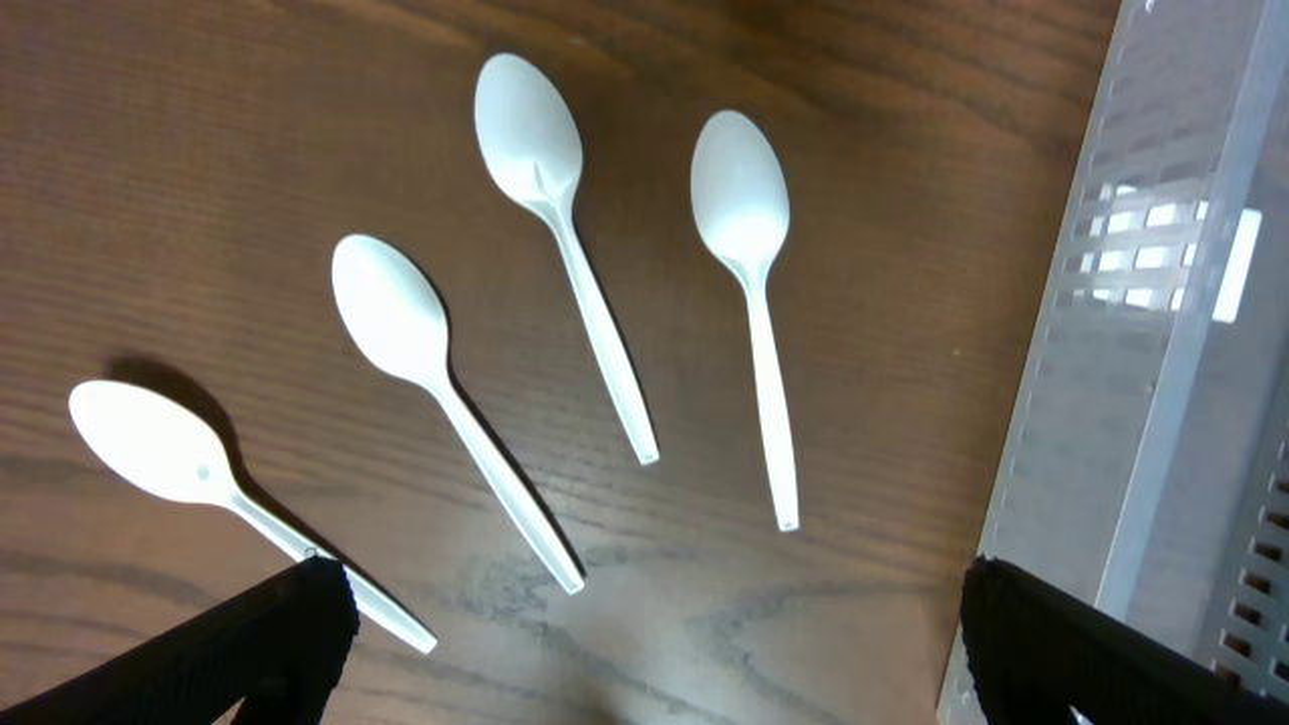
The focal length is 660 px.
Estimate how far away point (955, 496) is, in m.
0.27
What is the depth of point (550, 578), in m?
0.27
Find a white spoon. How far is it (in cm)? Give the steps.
Location: (736, 174)
Endpoints: (724, 111), (794, 528)
Size in the image = √((794 - 724)² + (528 - 111)²) = 423 px
Physical size ≈ 17.0 cm
Distance from the camera = focal length × physical size / size in the image = 660 × 17.0 / 423 = 26.5 cm
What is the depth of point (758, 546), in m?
0.27
